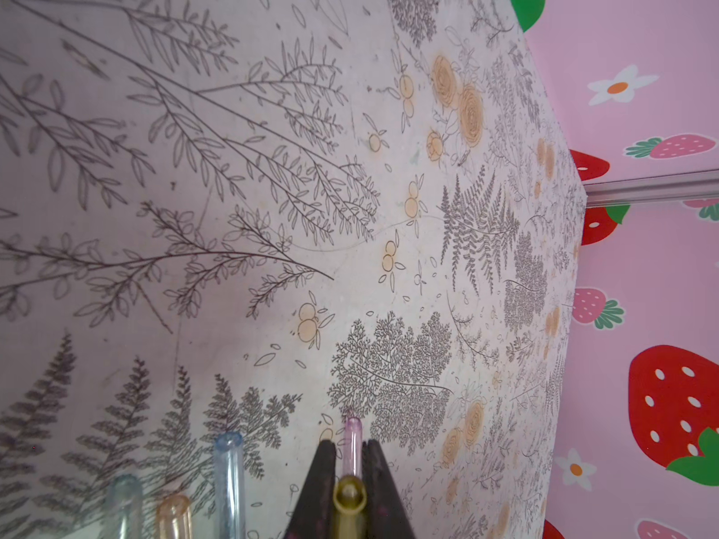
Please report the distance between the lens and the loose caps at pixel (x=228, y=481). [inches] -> Looks like 4.2in.
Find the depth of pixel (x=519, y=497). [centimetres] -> Roughly 38.5cm from the viewpoint.
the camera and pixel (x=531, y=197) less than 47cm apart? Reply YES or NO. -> YES
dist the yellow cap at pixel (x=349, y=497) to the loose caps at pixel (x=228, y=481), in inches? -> Around 2.4in, point to point.
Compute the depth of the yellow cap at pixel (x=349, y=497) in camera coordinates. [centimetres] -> About 7.2cm from the camera.
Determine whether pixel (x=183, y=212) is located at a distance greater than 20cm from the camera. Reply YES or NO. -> NO
